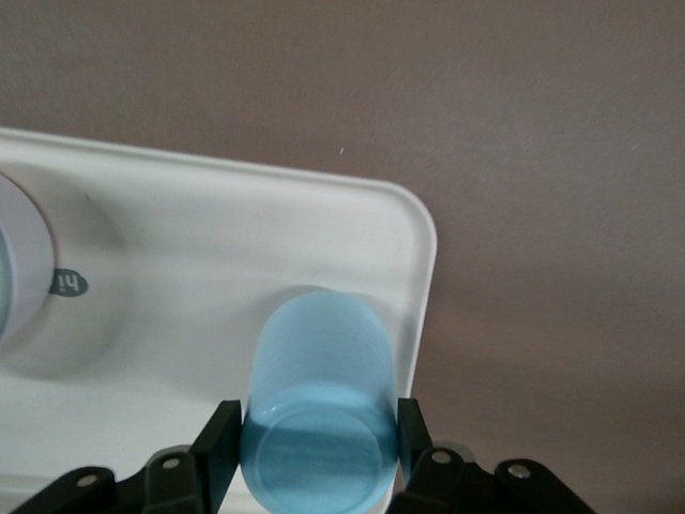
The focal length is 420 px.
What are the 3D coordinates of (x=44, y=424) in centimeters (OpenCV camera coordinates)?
(-17.7, 9.6, 24.2)

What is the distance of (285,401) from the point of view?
136 mm

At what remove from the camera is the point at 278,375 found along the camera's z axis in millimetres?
147

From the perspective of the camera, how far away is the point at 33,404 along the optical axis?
0.239 meters

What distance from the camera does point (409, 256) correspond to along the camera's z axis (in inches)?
9.19

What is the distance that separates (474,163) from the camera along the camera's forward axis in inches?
8.92

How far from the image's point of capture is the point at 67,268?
0.734 feet

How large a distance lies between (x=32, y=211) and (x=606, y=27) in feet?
1.018

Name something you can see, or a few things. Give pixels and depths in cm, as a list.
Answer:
- cream tray (214, 247): 22.7 cm
- light blue cup (321, 406): 13.6 cm

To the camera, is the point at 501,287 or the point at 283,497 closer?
the point at 283,497

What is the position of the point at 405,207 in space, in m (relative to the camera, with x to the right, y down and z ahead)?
(0.033, -0.030, 0.228)

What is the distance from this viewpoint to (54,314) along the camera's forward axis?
22.9cm

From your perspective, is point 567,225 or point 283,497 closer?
point 283,497

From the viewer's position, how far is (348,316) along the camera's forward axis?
0.198 meters

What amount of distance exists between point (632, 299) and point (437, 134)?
155 millimetres

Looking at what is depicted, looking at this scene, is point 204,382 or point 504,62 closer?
point 504,62

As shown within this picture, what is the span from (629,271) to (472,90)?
14.2cm

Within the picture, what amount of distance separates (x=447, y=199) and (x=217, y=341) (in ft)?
0.501
